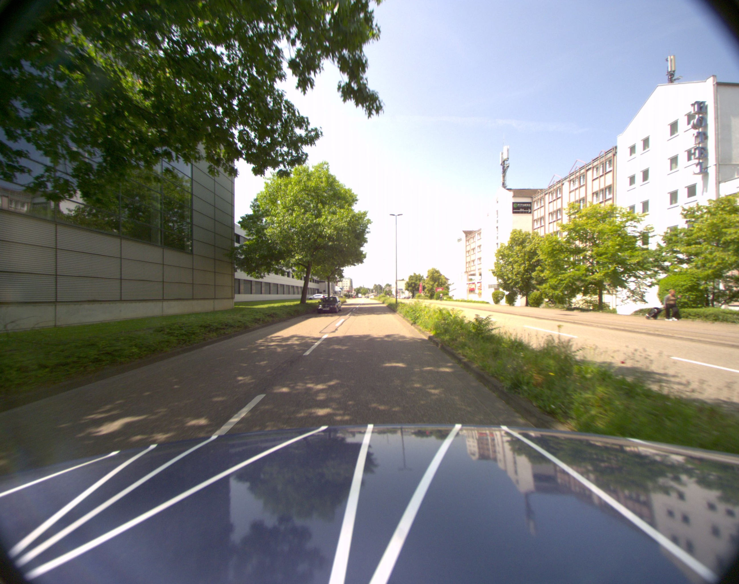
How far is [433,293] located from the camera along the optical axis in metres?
70.0

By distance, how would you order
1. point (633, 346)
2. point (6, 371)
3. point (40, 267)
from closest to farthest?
point (6, 371) → point (633, 346) → point (40, 267)

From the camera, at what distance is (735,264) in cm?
1198

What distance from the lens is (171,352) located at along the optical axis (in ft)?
23.3

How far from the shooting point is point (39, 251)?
1020cm

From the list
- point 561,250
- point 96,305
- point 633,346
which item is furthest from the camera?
point 561,250

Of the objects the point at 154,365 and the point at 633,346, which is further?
the point at 633,346

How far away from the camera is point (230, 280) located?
24279 millimetres

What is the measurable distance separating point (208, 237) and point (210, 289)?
13.8 feet

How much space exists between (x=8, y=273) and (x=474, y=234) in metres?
68.2

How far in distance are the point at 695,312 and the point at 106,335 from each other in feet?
84.8

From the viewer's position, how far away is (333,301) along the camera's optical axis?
2426 centimetres

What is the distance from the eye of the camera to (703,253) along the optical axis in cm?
1369

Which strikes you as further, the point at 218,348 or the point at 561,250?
the point at 561,250

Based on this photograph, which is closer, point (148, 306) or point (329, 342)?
point (329, 342)

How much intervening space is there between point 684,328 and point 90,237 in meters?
27.1

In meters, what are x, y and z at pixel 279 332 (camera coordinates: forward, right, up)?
(11.66, -4.11, -1.69)

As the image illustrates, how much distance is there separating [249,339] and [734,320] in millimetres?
21047

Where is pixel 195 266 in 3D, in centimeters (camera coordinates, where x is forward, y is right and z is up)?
(1928, -1304, 211)

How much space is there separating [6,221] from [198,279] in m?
10.4

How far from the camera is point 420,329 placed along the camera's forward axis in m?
10.1

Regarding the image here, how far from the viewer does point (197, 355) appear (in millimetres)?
7602

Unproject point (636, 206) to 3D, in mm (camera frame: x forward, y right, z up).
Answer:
(24596, 25186, 8318)
